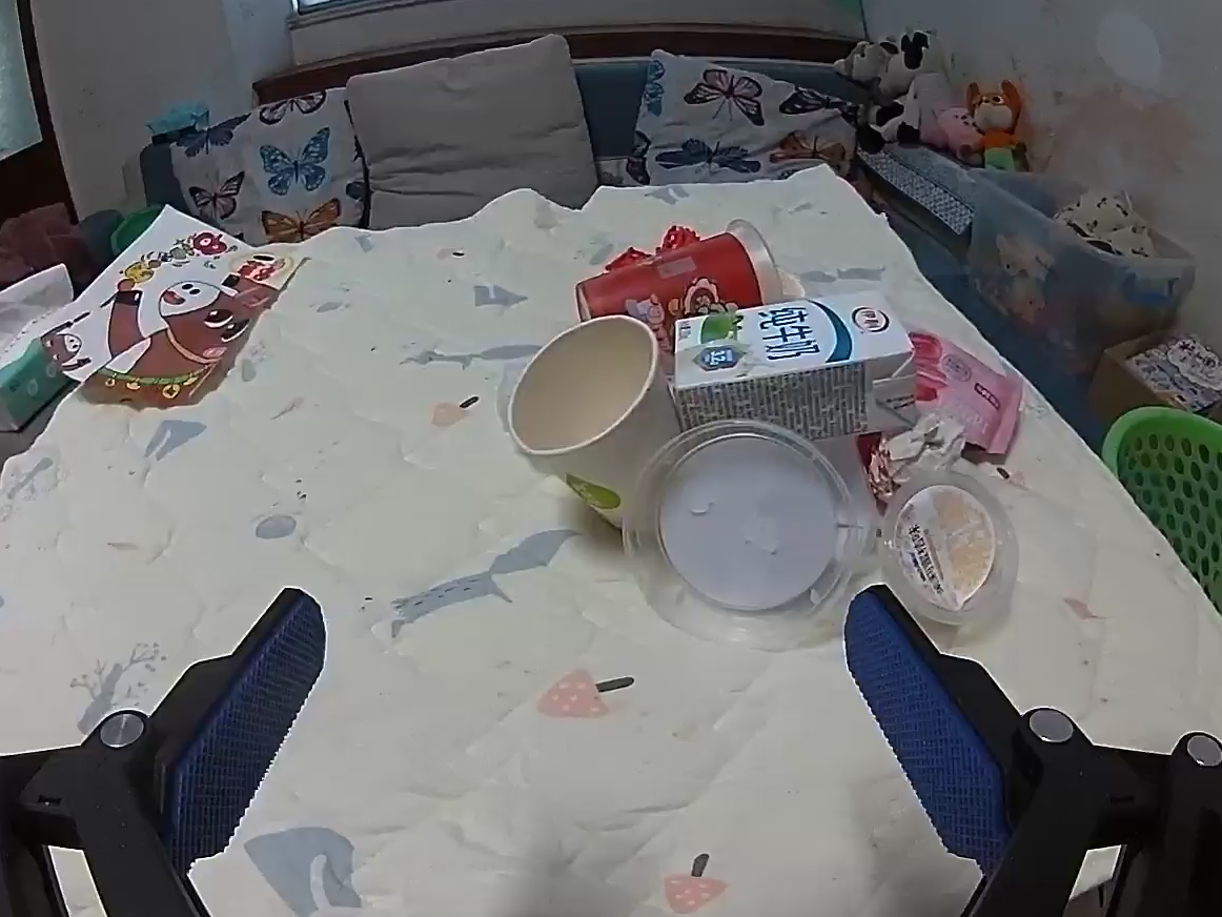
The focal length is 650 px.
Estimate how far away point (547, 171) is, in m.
1.56
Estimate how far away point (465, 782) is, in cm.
20.9
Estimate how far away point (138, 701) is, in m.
0.23
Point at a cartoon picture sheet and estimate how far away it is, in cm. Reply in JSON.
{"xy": [163, 320], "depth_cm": 49.1}
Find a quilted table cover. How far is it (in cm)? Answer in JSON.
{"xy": [485, 842], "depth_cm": 18.9}
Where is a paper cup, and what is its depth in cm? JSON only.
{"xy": [567, 410], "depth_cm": 28.9}
